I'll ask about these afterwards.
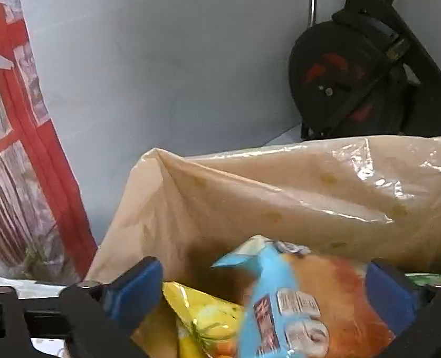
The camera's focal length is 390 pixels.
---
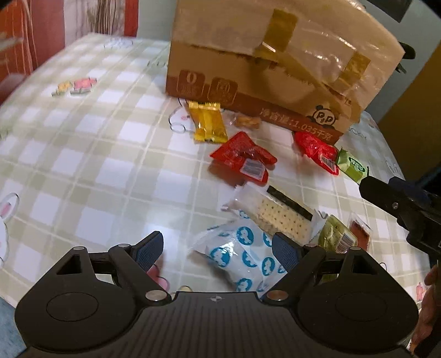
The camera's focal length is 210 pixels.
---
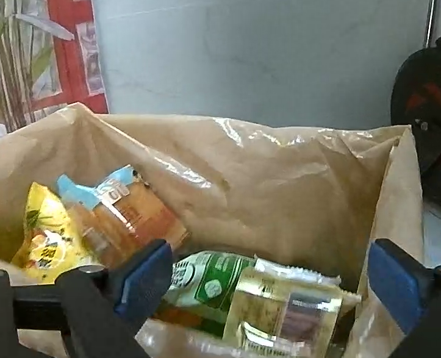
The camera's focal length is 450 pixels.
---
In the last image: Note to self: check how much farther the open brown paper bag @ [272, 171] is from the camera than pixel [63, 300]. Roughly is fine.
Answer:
23 centimetres.
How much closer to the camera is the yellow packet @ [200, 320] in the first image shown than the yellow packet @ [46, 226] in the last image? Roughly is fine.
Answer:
13 centimetres.
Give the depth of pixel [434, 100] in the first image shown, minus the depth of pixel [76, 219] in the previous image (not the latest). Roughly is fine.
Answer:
82 centimetres.
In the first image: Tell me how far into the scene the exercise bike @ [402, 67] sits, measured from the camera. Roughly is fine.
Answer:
105 centimetres.
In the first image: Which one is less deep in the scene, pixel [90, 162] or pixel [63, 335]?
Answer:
Pixel [63, 335].
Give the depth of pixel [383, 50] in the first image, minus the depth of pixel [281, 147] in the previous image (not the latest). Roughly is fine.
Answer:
75 centimetres.
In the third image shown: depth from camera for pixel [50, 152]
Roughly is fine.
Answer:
36 centimetres.
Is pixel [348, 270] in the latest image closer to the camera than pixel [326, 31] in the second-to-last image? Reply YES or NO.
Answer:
NO.
